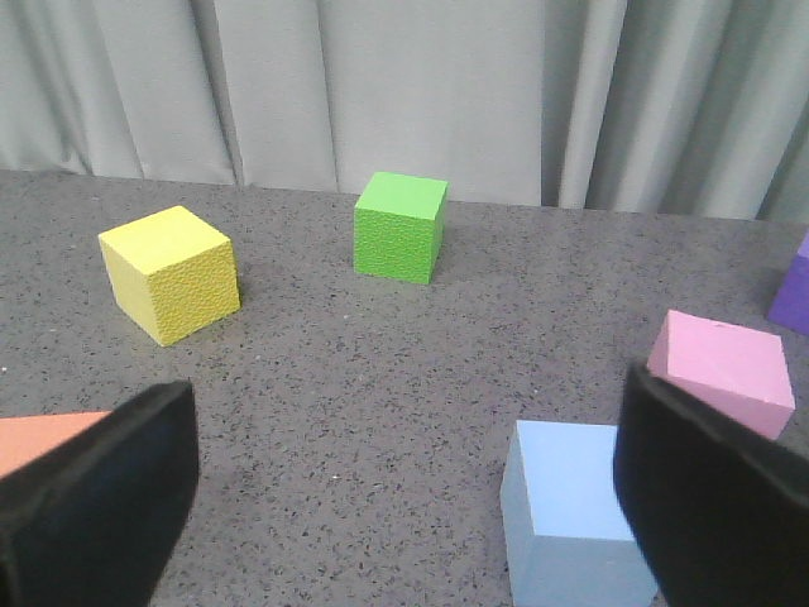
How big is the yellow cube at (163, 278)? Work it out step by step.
True span ≈ 8.8 cm
Edges: (115, 296), (233, 253)
Span in pixels = sqrt((233 - 115)^2 + (296 - 253)^2) = 126 px
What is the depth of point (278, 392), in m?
0.386
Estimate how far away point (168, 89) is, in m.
0.534
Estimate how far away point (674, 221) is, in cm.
58.2
